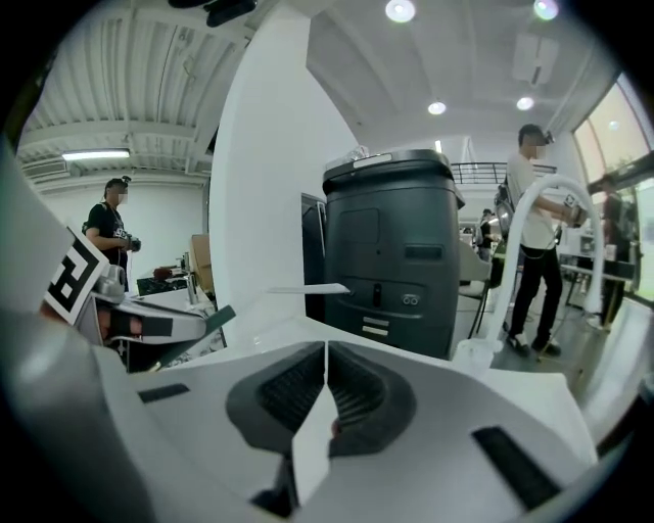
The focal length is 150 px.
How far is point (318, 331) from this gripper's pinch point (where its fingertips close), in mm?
323

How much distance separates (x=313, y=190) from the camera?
1.19 m

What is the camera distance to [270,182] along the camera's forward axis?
0.38 meters

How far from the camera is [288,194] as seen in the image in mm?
436

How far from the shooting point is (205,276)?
1.09m

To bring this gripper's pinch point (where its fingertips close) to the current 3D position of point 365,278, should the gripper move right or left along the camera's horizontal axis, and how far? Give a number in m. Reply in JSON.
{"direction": "right", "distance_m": 0.142}

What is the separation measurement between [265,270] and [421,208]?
19.85 inches

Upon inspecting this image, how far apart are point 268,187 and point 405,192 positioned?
0.42m

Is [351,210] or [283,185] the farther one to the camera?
[351,210]

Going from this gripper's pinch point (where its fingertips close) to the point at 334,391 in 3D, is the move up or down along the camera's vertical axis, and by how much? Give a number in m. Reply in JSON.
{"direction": "down", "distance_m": 0.038}

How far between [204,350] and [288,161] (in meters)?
0.78

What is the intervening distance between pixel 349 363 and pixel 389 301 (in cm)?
48.3

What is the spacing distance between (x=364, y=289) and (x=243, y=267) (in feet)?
1.35

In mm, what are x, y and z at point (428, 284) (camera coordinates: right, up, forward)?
(321, -70, 443)

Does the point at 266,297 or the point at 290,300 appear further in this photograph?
the point at 290,300

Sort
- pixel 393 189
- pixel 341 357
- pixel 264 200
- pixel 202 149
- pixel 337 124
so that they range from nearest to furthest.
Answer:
pixel 341 357
pixel 264 200
pixel 393 189
pixel 202 149
pixel 337 124

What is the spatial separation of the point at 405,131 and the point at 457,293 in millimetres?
6139

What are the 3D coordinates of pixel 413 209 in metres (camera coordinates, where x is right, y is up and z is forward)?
(0.272, 0.170, 0.445)

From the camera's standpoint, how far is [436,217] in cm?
41.7

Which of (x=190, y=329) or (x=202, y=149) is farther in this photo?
(x=202, y=149)

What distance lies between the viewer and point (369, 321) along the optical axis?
1.822ft

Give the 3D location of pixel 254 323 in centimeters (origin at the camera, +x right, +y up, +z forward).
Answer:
(-19.7, -16.2, 37.4)

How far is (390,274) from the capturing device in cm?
50.1

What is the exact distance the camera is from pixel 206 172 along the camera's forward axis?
227.1 cm

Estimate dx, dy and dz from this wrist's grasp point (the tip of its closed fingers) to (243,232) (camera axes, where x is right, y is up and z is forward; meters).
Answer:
(-0.198, 0.126, 0.234)

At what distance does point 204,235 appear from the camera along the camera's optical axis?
1.07 meters

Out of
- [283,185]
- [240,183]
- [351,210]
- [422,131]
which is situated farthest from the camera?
[422,131]
